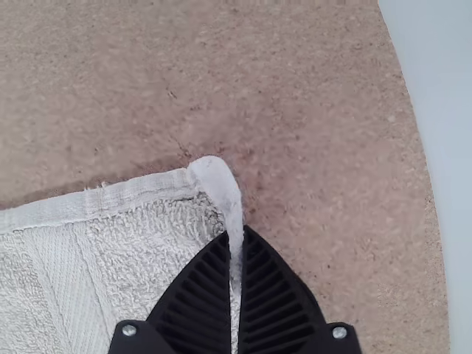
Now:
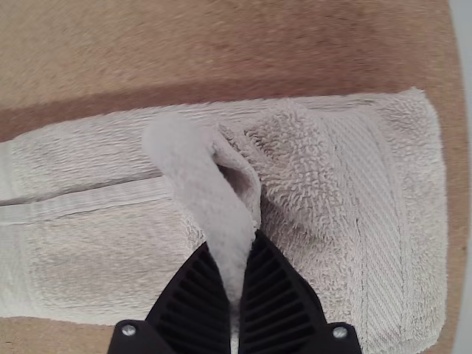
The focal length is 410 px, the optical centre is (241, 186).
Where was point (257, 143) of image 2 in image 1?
out of view
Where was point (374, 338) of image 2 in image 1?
out of view
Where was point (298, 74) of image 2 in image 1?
hidden
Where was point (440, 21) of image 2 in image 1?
[396, 139]
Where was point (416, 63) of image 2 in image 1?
[362, 235]
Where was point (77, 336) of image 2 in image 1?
out of view
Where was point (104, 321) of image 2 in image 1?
out of view
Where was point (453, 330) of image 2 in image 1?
out of view
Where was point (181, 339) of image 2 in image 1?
on the gripper
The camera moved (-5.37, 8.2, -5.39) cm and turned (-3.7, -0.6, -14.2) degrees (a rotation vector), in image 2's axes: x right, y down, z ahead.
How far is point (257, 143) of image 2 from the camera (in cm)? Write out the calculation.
Same point in image 1: out of view, so can't triangulate
Estimated depth ~ 17.0 cm
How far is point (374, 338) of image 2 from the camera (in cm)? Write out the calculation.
Same point in image 1: out of view, so can't triangulate
Estimated depth ~ 17.9 cm
